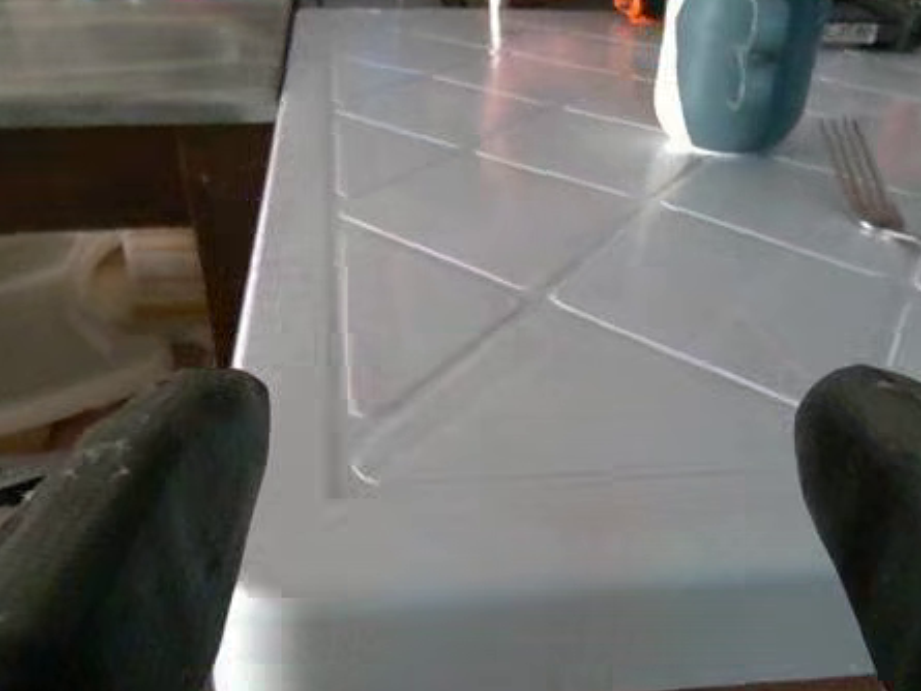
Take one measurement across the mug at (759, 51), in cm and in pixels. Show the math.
True size ≈ 7.2 cm
Opposite edges: (665, 35), (814, 61)
Size in the image = √((814 − 665)² + (61 − 35)²) = 151 px
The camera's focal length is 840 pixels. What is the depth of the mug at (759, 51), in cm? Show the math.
Distance = focal length × true size / size in the image = 840 × 7.2 / 151 = 40.1 cm
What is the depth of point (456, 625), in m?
0.172
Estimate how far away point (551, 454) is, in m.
0.210
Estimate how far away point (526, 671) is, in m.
0.180
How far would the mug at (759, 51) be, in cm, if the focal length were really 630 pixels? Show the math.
Distance = focal length × true size / size in the image = 630 × 7.2 / 151 = 30.0 cm
